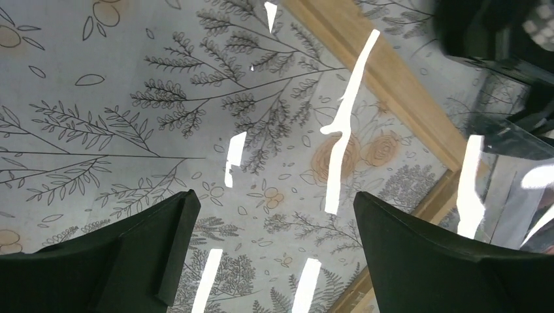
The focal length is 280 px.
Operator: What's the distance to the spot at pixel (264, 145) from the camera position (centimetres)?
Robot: Close to 17.2 centimetres.
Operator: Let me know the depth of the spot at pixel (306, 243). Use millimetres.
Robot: Maybe 227 millimetres.
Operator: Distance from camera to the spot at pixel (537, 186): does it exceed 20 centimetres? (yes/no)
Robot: yes
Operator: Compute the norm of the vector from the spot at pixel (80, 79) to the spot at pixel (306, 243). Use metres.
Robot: Around 0.183 metres, point to point.
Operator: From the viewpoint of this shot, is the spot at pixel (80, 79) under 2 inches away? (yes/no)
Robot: no
